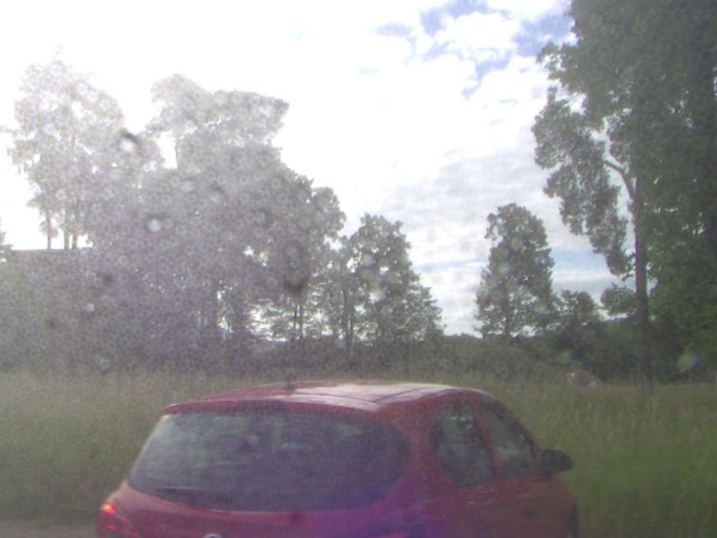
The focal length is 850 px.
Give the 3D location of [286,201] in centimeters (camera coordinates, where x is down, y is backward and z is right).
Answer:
(-384, -5094, -444)

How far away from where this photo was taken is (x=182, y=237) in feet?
184

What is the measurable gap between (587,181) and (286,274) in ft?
58.4

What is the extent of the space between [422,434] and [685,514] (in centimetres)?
394

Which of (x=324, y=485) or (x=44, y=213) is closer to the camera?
(x=324, y=485)

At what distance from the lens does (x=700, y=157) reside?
2545 cm

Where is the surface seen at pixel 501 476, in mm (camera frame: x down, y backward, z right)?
(1006, -4358, 701)

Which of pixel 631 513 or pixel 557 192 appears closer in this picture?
pixel 631 513

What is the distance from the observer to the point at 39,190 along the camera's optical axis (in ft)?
172

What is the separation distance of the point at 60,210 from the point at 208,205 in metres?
10.5

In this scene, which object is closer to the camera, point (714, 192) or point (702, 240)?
point (714, 192)

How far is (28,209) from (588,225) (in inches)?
1316

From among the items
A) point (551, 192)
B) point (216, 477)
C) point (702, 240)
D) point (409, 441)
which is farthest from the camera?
point (551, 192)

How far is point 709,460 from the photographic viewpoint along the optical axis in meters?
7.75

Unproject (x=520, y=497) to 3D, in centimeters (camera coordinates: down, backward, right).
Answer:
(110, -434, 79)

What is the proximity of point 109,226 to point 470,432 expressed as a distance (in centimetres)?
6396

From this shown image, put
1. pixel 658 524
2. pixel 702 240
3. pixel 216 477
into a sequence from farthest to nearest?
pixel 702 240
pixel 658 524
pixel 216 477

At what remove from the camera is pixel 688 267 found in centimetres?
2800

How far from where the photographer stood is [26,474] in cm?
914

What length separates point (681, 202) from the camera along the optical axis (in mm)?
26279

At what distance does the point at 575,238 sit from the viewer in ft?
155

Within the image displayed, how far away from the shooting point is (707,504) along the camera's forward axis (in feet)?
22.5

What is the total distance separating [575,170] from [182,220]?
967 inches
